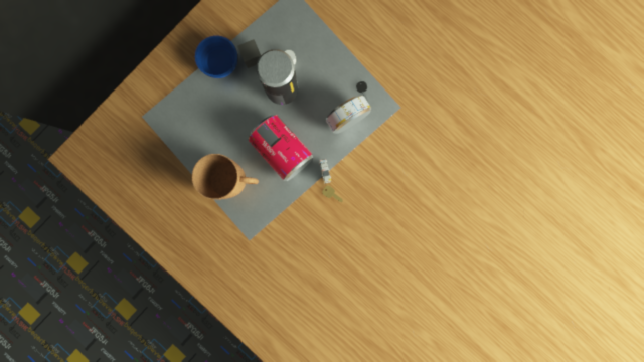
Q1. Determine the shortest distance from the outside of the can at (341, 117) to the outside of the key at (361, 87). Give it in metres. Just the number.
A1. 0.019

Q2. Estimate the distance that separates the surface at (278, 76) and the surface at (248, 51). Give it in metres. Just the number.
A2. 0.137

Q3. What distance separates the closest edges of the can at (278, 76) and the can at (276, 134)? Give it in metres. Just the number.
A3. 0.030

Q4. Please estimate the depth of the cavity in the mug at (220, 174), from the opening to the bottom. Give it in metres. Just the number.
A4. 0.091

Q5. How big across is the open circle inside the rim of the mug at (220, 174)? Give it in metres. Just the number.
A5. 0.078

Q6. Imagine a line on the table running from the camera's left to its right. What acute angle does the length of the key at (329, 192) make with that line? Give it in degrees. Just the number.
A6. 36

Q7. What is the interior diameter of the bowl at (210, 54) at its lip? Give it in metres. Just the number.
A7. 0.075

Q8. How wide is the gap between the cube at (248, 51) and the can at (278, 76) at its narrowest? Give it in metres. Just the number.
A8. 0.035

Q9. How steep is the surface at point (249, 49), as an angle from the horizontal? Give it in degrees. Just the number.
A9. 0

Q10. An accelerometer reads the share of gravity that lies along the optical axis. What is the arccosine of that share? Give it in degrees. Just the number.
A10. 3

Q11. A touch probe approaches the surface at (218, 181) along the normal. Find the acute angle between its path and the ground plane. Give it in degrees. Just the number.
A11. 90

